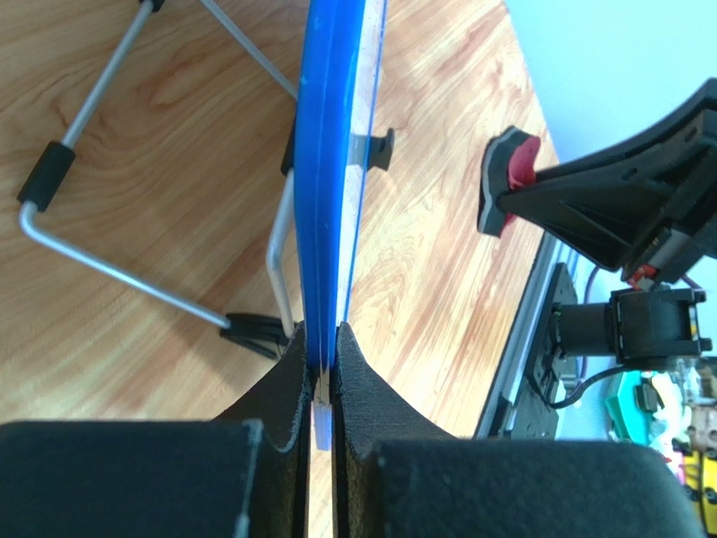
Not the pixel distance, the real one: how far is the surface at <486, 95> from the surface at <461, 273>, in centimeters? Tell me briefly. About 22.3 cm, straight-line.
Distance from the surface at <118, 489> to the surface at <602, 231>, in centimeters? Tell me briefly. About 31.4 cm.
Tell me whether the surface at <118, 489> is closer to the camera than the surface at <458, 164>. yes
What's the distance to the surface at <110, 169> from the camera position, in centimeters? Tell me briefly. Around 20.3 cm.
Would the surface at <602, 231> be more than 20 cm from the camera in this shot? yes
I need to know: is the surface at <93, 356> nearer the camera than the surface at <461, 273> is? yes
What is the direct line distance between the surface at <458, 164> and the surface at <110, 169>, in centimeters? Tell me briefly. About 33.8 cm apart.
